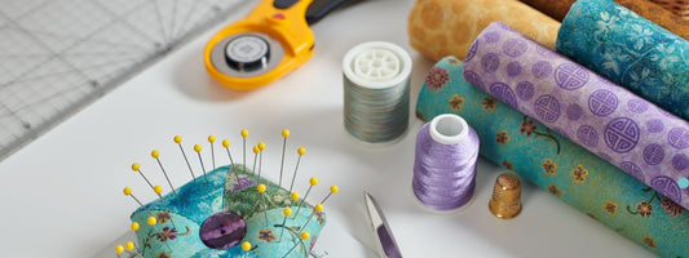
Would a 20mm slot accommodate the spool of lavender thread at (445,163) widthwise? No.
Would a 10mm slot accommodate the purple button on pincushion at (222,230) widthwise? No.
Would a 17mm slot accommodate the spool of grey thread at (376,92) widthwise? No.
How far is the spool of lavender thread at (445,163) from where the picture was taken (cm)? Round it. The camera is 63cm from the spool of lavender thread at (445,163).
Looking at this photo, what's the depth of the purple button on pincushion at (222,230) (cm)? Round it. Somewhere near 62cm.
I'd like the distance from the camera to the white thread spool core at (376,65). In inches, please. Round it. That's 27in.
